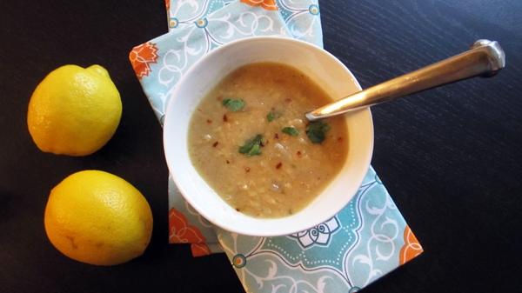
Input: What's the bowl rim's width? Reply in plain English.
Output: For the bowl rim, the width is 15.1 cm.
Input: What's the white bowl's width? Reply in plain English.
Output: From the image, the width of the white bowl is estimated at 15.2 cm.
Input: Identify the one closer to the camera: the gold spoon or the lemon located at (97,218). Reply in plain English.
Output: Between the gold spoon and the lemon located at (97,218), the one closer to the camera is the gold spoon.
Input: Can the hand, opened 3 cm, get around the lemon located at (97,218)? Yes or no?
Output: No.
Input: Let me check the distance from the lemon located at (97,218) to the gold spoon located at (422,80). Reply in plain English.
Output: A straight line from the lemon located at (97,218) to the gold spoon located at (422,80) would be 24.9 cm long.
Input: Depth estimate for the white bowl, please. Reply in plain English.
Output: The camera is separated from the white bowl by 37.4 cm.
